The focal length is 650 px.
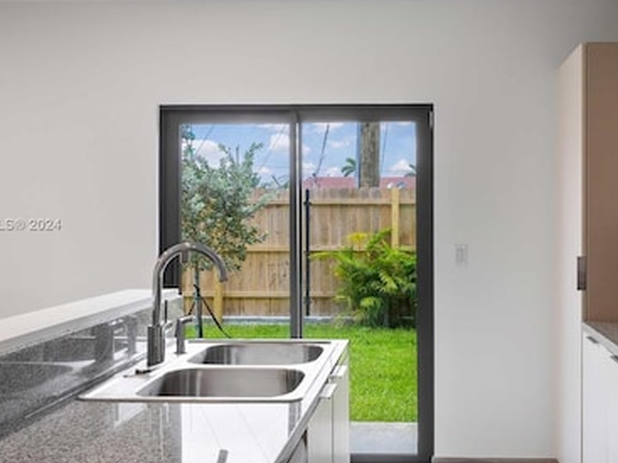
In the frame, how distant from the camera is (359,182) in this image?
11.5 ft

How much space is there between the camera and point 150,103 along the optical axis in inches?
141

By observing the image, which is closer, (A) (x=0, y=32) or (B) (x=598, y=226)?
(B) (x=598, y=226)

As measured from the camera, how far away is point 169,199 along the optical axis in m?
3.61

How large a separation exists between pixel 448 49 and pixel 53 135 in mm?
2168

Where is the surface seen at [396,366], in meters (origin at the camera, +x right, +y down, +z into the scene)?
(0.48, 0.74, 3.52)

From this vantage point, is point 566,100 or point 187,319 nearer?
point 187,319

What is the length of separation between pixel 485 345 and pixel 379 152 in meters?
1.18

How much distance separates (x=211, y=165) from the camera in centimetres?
363

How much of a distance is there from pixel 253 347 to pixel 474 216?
154 centimetres

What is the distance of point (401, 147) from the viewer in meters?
3.46

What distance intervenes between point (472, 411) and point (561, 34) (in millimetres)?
2032

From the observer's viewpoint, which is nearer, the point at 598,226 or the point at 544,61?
the point at 598,226

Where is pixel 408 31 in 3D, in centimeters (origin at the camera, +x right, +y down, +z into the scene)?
(53, -106, 336)

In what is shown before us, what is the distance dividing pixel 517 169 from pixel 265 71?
143 cm

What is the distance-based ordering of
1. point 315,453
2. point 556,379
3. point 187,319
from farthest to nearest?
point 556,379, point 187,319, point 315,453

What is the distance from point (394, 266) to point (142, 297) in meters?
1.54

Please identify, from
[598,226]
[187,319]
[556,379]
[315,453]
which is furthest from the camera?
[556,379]

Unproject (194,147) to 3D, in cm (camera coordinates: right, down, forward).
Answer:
(-62, -46, 363)

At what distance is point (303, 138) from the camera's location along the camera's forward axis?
3.54m

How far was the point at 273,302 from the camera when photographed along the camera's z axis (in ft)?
11.8

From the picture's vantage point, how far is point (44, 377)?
1.69 meters

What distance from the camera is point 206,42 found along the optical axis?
11.5 ft
